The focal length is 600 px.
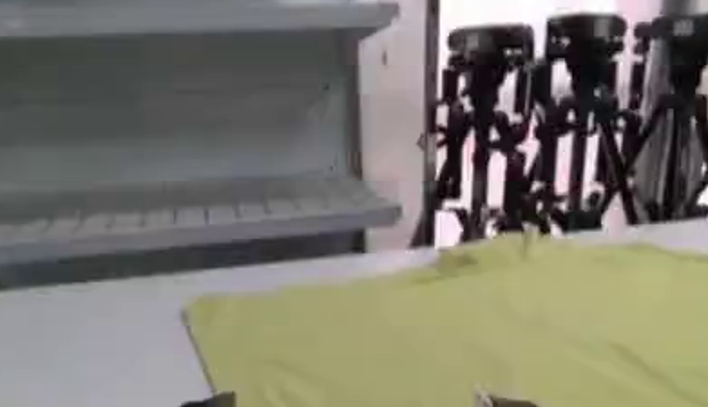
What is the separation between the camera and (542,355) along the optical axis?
0.435 metres

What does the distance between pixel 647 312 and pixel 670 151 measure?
1.157 metres

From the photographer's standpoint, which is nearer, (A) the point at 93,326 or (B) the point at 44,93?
(A) the point at 93,326

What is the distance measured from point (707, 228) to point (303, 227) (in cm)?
63.2

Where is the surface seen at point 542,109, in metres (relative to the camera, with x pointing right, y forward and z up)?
(0.408, 1.353, 0.202)

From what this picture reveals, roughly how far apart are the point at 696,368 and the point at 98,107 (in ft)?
4.053

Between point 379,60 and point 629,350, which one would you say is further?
point 379,60

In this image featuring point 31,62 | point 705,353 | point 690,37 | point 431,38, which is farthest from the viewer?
point 690,37

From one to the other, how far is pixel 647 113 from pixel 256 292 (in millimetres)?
1362

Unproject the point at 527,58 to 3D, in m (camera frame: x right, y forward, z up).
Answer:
(0.328, 1.186, 0.272)

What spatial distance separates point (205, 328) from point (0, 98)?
41.00 inches

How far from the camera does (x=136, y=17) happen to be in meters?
0.969

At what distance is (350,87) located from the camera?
56.88 inches

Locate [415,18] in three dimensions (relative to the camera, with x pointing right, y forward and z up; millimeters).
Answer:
(143, 1473, 434)

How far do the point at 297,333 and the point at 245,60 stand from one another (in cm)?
101.3

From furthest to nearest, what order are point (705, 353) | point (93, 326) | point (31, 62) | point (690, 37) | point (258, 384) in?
1. point (690, 37)
2. point (31, 62)
3. point (93, 326)
4. point (705, 353)
5. point (258, 384)

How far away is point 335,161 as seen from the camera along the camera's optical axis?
58.00 inches

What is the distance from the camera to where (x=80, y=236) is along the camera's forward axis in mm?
1008

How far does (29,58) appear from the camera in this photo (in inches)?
49.17

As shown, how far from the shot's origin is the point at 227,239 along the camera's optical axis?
42.11 inches

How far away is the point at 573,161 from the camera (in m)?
1.414

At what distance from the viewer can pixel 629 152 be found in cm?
161.4

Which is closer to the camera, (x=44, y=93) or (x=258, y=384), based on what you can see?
(x=258, y=384)
